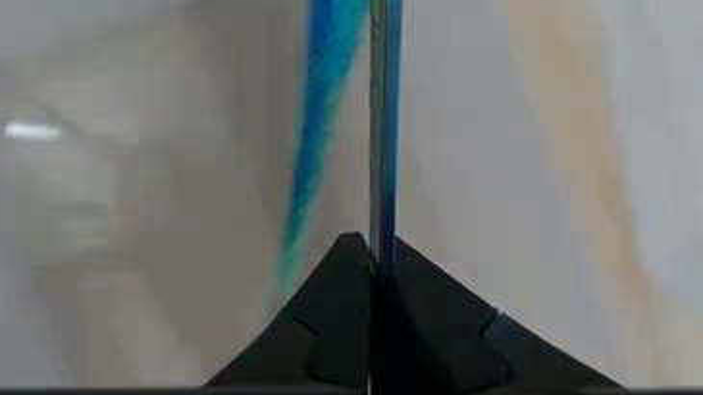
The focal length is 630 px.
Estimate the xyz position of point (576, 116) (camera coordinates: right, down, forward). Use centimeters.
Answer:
(7.4, -2.7, 21.0)

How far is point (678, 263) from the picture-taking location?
0.22m

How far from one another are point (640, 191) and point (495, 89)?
2.49 inches

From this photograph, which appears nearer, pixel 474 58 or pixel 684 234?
pixel 474 58

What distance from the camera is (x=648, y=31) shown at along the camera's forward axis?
216 millimetres

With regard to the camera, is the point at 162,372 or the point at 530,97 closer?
the point at 162,372

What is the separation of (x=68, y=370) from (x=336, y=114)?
0.10m

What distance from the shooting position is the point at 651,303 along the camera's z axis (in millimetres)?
220

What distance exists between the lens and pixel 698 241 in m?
0.23

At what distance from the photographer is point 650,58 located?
0.712 ft

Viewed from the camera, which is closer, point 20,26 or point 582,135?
point 20,26

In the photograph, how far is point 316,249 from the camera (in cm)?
18.6

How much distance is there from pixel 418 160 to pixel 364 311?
12.1cm

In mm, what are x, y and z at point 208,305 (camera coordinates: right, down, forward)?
(-41, 30, 178)

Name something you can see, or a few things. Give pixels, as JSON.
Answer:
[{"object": "slim iridescent utensil", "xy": [378, 31]}]

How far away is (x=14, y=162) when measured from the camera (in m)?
0.16

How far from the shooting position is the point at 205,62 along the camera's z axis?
17.5 centimetres

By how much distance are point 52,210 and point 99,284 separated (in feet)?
0.08
